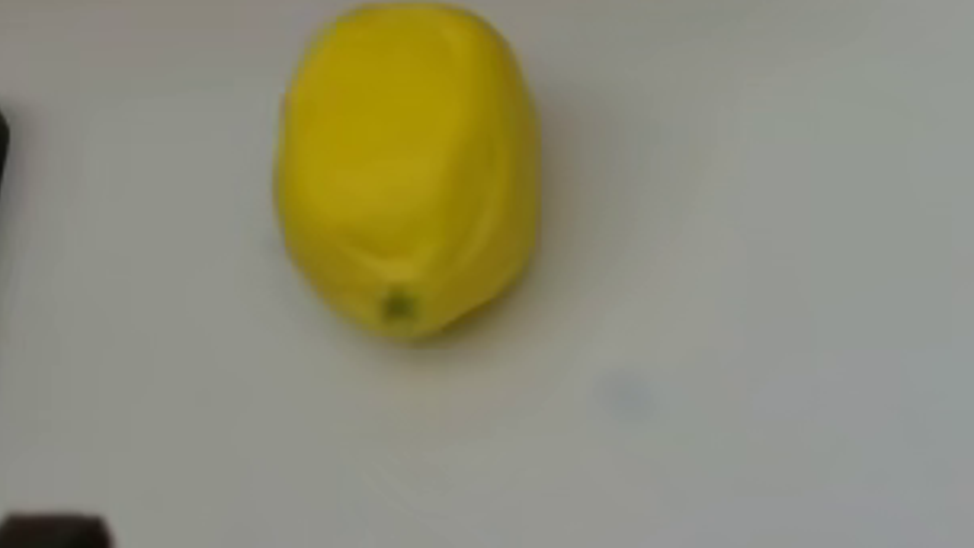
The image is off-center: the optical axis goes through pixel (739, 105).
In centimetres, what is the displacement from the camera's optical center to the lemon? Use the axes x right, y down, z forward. [-7.3, 1.1, 42.4]
